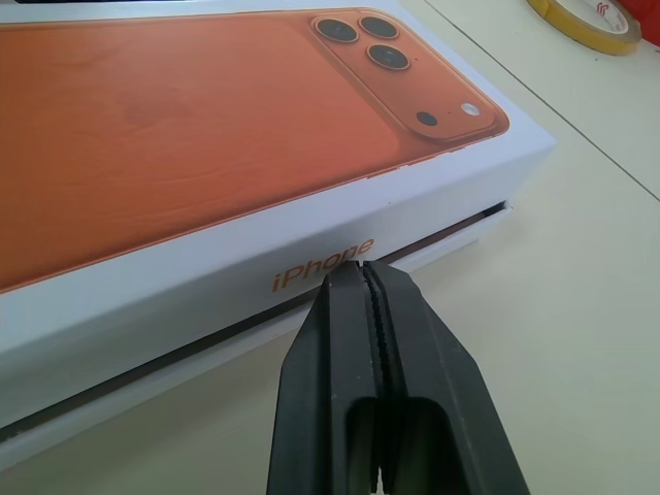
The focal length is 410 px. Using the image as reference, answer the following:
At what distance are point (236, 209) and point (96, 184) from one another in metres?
0.028

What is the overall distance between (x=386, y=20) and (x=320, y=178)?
0.092 meters

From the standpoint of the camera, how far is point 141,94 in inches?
3.81

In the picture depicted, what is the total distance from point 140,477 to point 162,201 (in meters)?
0.060

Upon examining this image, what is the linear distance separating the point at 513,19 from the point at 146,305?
344mm

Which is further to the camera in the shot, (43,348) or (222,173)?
(222,173)

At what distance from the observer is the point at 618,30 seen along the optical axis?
0.331 meters

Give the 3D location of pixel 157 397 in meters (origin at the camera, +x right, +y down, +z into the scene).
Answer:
(-0.040, 0.036, 0.095)

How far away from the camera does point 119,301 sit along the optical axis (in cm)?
6.7

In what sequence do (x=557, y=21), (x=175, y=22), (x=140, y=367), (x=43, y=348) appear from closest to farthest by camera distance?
(x=43, y=348)
(x=140, y=367)
(x=175, y=22)
(x=557, y=21)

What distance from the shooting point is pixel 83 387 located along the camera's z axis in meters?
0.077

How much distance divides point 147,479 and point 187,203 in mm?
60

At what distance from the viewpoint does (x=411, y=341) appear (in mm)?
66

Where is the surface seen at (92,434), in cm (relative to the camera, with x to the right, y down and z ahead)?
(-5.2, 4.2, 9.0)

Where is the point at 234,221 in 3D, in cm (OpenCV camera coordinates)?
(-1.8, -0.5, 8.0)

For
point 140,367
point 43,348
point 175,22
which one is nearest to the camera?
point 43,348

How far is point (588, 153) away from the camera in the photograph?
8.89 inches

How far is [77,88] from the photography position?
93mm

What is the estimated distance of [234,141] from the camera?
9.4cm

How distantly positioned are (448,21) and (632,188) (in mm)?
157

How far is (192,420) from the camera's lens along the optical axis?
0.309 ft

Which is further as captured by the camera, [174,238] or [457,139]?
[457,139]
